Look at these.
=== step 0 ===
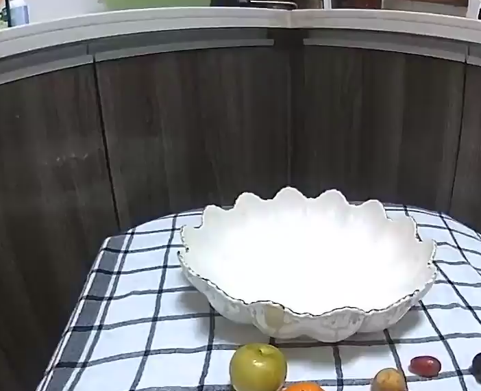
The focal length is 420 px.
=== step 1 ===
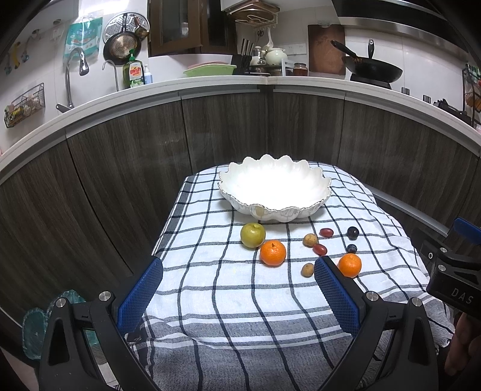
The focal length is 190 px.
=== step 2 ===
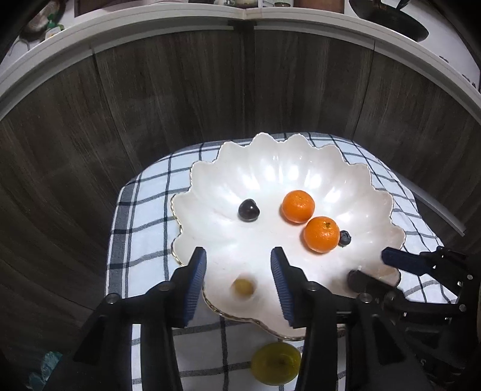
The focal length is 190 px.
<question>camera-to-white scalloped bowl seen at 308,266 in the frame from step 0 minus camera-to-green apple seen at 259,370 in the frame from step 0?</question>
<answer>21.2 centimeters</answer>
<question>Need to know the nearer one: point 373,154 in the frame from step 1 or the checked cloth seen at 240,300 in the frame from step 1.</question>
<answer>The checked cloth seen at 240,300 in the frame from step 1</answer>
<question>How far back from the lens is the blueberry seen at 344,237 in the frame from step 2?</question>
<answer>21.4 centimeters</answer>
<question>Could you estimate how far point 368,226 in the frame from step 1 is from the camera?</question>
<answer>35.9 centimeters</answer>
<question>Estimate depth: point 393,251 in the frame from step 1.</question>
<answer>27.3 centimeters</answer>
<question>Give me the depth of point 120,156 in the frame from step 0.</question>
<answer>66.6 centimeters</answer>
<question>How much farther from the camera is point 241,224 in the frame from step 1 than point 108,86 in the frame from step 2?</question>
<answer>18.8 centimeters</answer>
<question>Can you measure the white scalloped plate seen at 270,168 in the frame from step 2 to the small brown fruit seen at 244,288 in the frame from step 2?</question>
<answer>18.5 centimeters</answer>
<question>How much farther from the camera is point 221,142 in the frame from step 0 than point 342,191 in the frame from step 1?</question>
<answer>32.3 centimeters</answer>
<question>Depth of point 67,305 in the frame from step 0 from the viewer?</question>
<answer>64.7 centimeters</answer>
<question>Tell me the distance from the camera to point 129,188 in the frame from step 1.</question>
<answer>53.9 centimeters</answer>
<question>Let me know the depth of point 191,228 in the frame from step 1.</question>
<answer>40.4 centimeters</answer>
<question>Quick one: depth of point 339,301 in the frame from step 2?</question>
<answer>6.8 centimeters</answer>
